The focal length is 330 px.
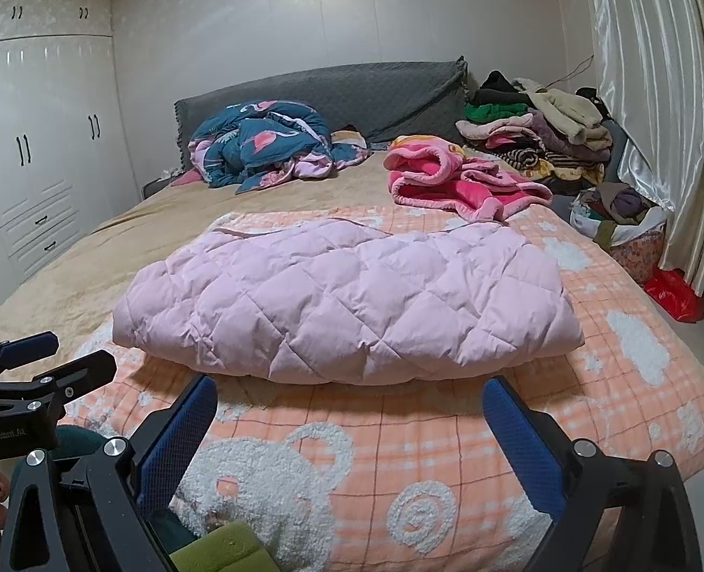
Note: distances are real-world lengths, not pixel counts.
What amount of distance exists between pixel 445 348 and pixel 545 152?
1787mm

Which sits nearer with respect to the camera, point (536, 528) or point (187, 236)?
point (536, 528)

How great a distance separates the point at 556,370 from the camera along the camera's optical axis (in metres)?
0.331

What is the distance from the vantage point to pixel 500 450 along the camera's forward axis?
0.881ft

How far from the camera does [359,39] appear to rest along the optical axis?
1924 millimetres

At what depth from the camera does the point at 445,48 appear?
1.890m

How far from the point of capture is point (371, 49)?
1959 millimetres

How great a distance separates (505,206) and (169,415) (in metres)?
0.908

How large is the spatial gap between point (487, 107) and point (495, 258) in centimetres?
172.8

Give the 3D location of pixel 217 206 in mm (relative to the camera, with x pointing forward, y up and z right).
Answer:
(1193, 313, -531)

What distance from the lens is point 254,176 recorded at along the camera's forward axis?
4.455 feet

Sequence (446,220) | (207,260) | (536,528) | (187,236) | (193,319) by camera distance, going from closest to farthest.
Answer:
1. (536,528)
2. (193,319)
3. (207,260)
4. (446,220)
5. (187,236)

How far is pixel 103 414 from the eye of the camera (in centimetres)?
32.4

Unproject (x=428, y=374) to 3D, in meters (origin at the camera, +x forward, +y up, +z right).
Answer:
(0.306, -0.086, 0.075)

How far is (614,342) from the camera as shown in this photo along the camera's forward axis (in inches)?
13.53

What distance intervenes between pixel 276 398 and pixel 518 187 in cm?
91.4

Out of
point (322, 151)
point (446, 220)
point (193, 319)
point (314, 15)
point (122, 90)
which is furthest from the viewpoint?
point (122, 90)

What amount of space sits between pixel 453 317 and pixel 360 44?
2.440 meters

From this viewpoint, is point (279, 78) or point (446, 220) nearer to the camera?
point (446, 220)

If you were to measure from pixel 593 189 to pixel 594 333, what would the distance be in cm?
158.3

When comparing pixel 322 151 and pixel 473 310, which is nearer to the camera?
pixel 473 310

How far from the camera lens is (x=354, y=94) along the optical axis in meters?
1.977

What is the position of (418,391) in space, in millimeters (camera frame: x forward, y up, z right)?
(346, -117, 74)
